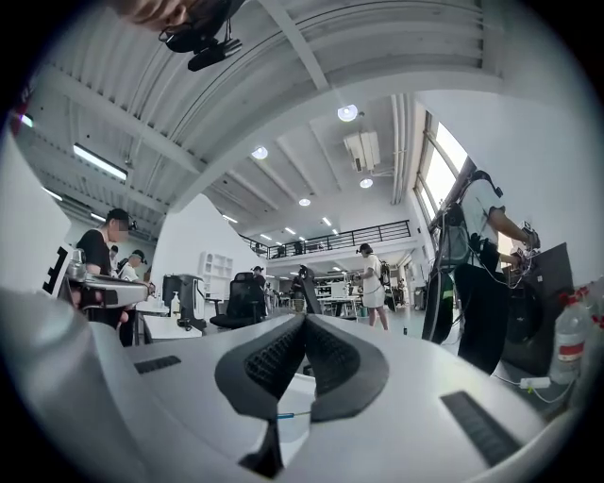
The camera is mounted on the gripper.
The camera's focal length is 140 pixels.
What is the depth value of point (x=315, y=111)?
1.09 m.
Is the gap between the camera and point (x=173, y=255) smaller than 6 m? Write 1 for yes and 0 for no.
1
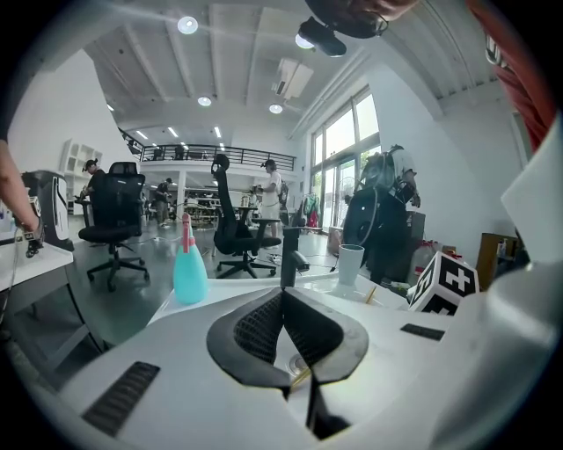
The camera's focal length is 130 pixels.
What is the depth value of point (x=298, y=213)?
5.43 m.
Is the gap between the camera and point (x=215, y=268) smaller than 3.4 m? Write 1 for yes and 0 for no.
1
